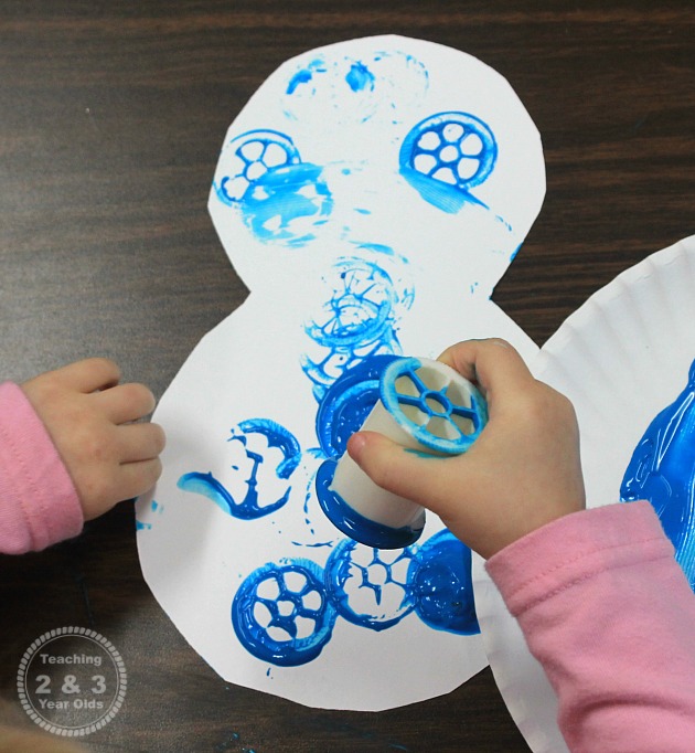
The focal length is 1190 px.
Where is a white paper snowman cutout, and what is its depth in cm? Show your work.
Position in the image: (308, 351)
Endpoints: (275, 693), (396, 36)
Size in pixels = √((396 - 275)² + (693 - 36)²) = 668 px
Real size ≈ 27.0 cm
Distance from the camera = focal length × real size / size in pixels = 1190 × 27.0 / 668 = 48.1 cm
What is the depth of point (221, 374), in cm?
48.0
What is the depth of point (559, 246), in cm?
49.4
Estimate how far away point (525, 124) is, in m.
0.503
